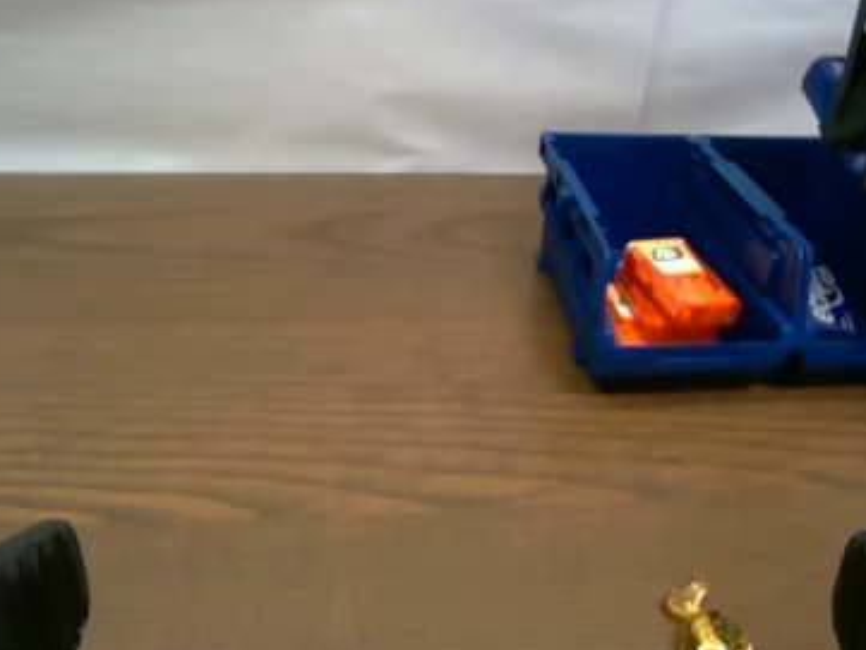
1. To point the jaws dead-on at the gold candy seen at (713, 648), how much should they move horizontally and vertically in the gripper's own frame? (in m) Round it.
0.08 metres to the right; 0.15 metres down
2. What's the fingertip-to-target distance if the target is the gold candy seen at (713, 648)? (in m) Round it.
Approximately 0.21 metres
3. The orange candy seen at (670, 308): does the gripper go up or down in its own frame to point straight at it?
Down
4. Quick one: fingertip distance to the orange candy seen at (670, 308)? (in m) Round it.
Approximately 0.31 metres
